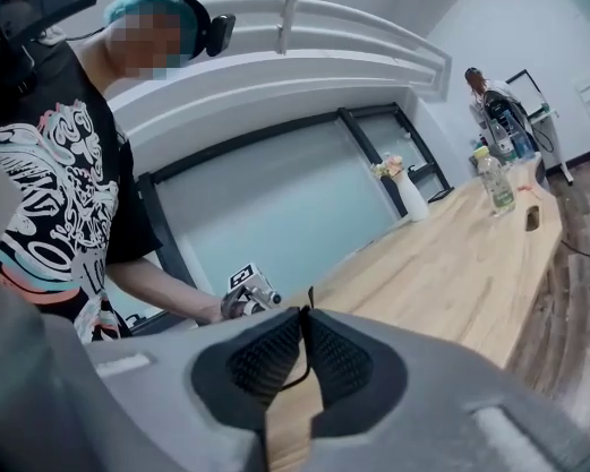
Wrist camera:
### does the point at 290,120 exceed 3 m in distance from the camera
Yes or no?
No.

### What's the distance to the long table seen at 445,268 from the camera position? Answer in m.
Measured from the camera, the long table seen at 445,268 is 0.287 m away.

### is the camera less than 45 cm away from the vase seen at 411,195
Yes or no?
No.

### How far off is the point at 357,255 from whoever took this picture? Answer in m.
The point at 357,255 has a depth from the camera of 0.795 m.

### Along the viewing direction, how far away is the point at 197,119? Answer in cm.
Looking through the camera, the point at 197,119 is about 77.2 cm away.

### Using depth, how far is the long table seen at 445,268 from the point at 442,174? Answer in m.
Taking depth into account, the long table seen at 445,268 and the point at 442,174 are 2.058 m apart.

